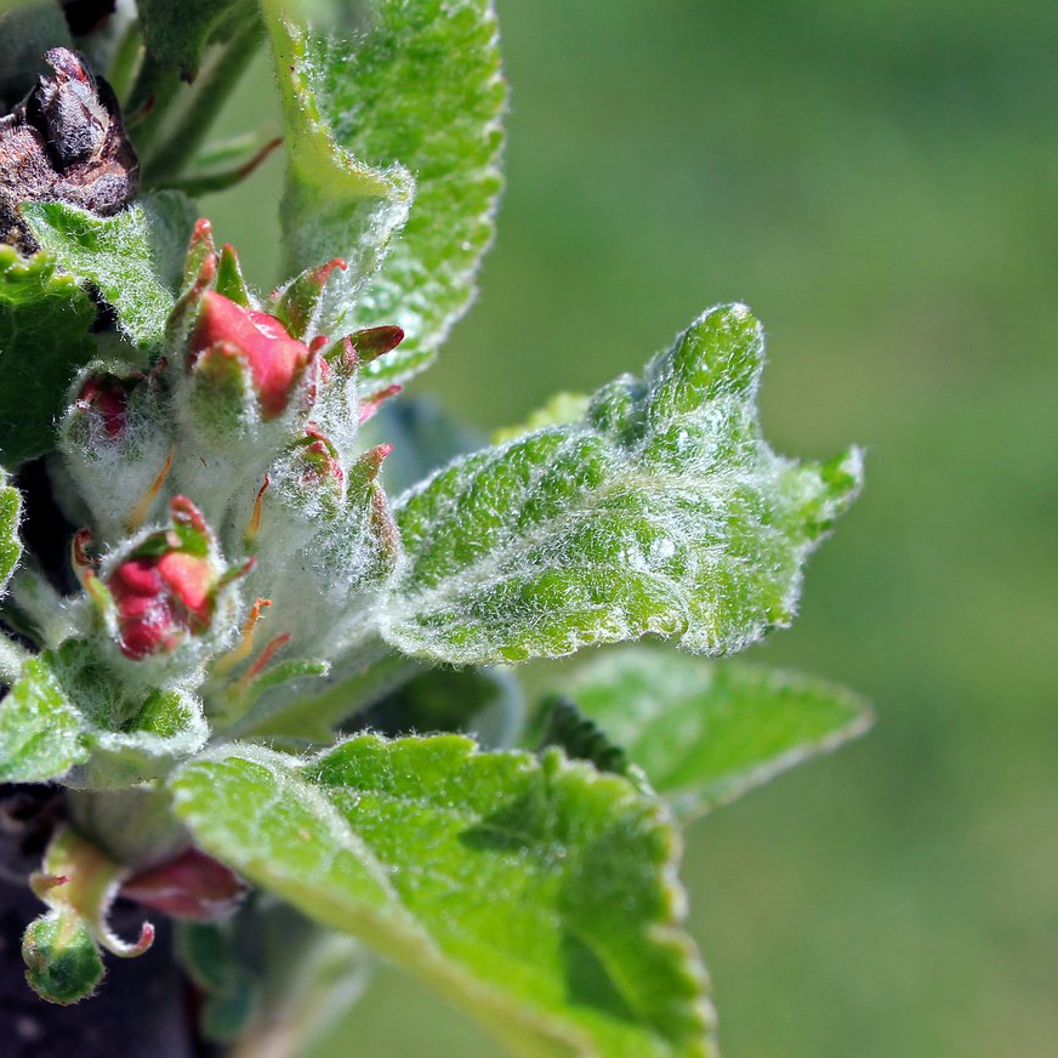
Roughly how far is the cluster of flower buds at x=232, y=481 from pixel x=502, y=604 in the actual scene (inches)?

0.6 inches.

depth of the cluster of flower buds at x=232, y=481
Answer in inches.

5.0 inches.

Tell me the distance between the camera and pixel x=516, y=482. Answer in inches.

5.4 inches.

Let me know the depth of pixel x=502, y=604. Answer in inches.

5.1 inches.

Quick one: depth of pixel x=165, y=561 (inches)?

4.8 inches.

What's the camera depth reading for pixel x=354, y=768 (inches)?

5.0 inches.

